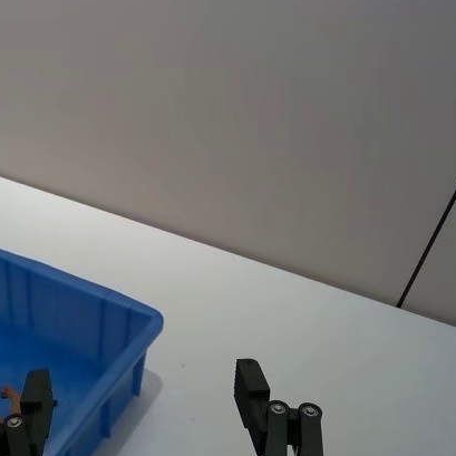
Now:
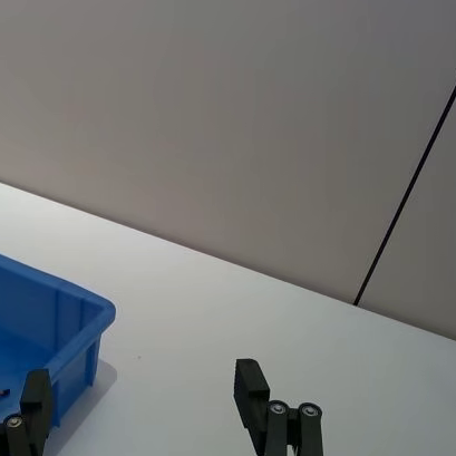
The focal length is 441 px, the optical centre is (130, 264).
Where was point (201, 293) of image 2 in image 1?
[241, 298]
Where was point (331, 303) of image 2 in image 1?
[376, 306]
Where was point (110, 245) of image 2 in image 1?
[145, 249]
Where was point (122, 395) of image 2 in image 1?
[169, 405]
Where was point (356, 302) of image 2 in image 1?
[399, 304]
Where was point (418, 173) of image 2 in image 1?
out of view
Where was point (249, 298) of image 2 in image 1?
[290, 302]
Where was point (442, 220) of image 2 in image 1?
out of view
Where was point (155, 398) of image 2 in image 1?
[203, 408]
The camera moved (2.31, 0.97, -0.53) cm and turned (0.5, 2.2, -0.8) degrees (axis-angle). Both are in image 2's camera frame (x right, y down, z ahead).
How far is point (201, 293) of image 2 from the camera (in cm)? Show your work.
Match in image 1: (241, 298)
Lens distortion: small
Corrected for the turn = (241, 298) rotated by (-0.5, -2.2, 0.8) degrees = (223, 303)
Shift in x = 223 - 201 = 22 px
Pixels from centre = 223 - 130 = 93 px
Depth = (focal length · move right - pixels from centre · move ahead) / shift = (441 · 2.31 - 93 · (-0.53)) / 22 = (1018.71 - (-49.29)) / 22 = 1068 / 22 = 48.5 cm
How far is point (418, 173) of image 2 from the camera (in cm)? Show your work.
Match in image 1: out of view, so can't triangulate
Estimated depth ≈ 41.3 cm
